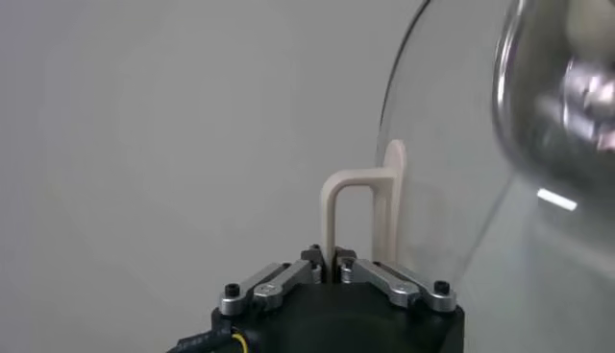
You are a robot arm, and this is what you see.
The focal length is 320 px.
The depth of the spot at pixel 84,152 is 0.572 m.
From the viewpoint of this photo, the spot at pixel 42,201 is 0.607 m away.
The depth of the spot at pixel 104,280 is 0.674 m.
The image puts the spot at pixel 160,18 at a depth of 0.492 m.
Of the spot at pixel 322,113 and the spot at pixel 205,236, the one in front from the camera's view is the spot at pixel 322,113.
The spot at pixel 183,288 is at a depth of 0.681 m.
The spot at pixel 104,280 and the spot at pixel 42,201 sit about 0.200 m from each other.
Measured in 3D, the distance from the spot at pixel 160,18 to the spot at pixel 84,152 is 0.281 m.
